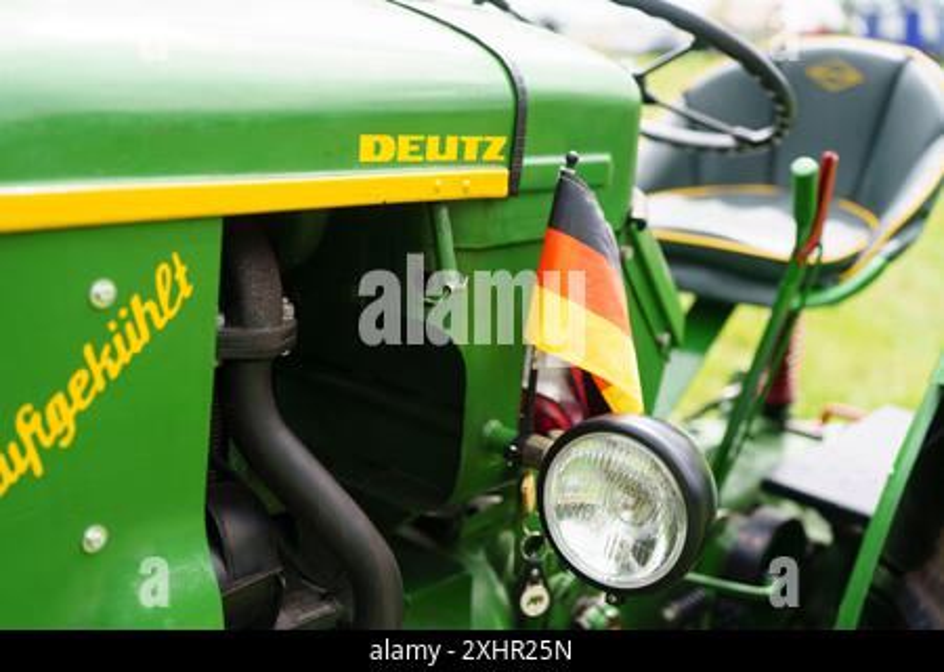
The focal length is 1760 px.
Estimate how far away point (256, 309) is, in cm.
152.6
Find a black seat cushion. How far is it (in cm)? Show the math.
Pixel: (747, 238)
Edges: (653, 232), (869, 240)
Apparent size = sqrt((869 - 653)^2 + (240 - 232)^2) = 216 px
Real size: about 30.6 cm
Distance = focal length * real size / apparent size = 1760 * 30.6 / 216 = 249.3 cm
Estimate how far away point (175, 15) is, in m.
1.453
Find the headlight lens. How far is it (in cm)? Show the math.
Pixel: (626, 502)
Edges: (559, 439), (693, 561)
Apparent size = sqrt((693 - 559)^2 + (561 - 439)^2) = 181 px
Real size: about 15.6 cm
Distance = focal length * real size / apparent size = 1760 * 15.6 / 181 = 151.7 cm
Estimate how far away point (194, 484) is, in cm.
149.5
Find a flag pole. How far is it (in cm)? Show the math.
Pixel: (533, 351)
Edges: (521, 437), (571, 152)
Apparent size = sqrt((571 - 521)^2 + (437 - 152)^2) = 289 px
Real size: about 28.2 cm
Distance = focal length * real size / apparent size = 1760 * 28.2 / 289 = 171.7 cm
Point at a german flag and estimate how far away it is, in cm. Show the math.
Pixel: (586, 297)
Edges: (561, 171), (613, 410)
Apparent size = sqrt((613 - 561)^2 + (410 - 171)^2) = 245 px
Real size: about 22.6 cm
Distance = focal length * real size / apparent size = 1760 * 22.6 / 245 = 162.4 cm
